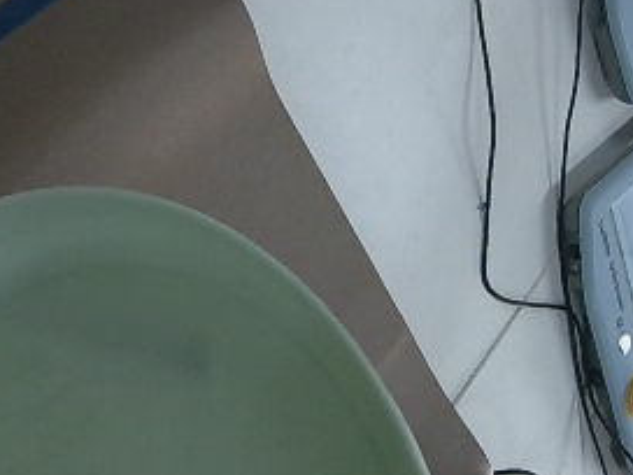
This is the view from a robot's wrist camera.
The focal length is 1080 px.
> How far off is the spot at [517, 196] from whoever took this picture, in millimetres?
790 mm
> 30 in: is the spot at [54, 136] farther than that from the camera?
no
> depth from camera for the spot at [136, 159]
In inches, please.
17.5 in
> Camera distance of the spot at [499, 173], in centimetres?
77.3 cm
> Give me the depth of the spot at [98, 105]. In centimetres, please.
42.9 cm
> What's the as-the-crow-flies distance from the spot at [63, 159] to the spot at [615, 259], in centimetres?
53.3 cm
